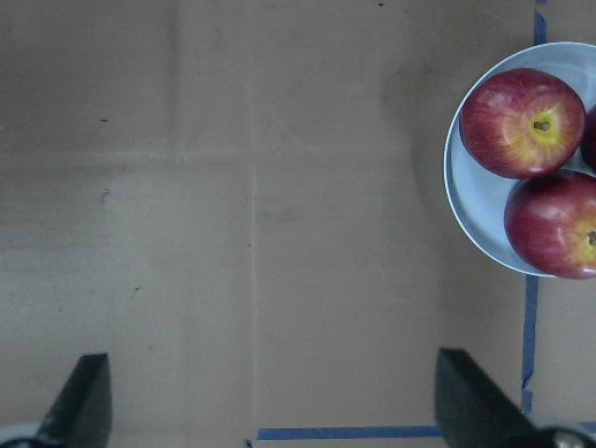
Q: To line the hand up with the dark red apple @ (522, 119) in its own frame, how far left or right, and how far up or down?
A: 18 cm to the right, 7 cm up
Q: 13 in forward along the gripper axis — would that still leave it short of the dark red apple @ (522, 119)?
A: nope
